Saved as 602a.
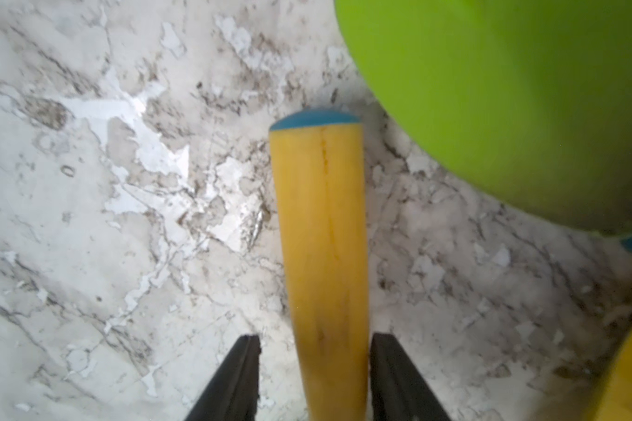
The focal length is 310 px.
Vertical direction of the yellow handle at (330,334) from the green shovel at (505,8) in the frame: down
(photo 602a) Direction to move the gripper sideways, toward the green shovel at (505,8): right.
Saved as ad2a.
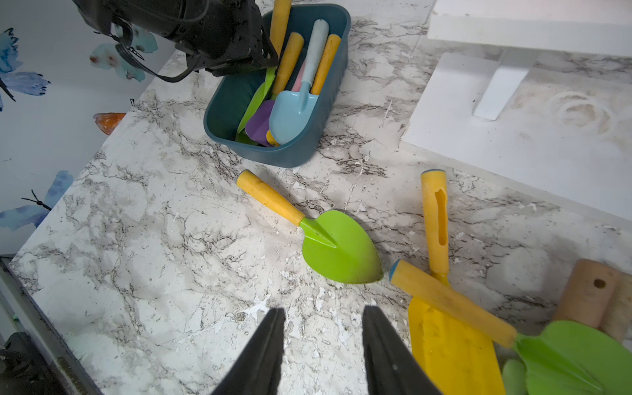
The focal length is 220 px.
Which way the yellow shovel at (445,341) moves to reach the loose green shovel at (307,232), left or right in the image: left.
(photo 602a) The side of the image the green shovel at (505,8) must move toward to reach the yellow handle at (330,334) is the left.
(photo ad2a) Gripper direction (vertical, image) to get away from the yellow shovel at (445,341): up.
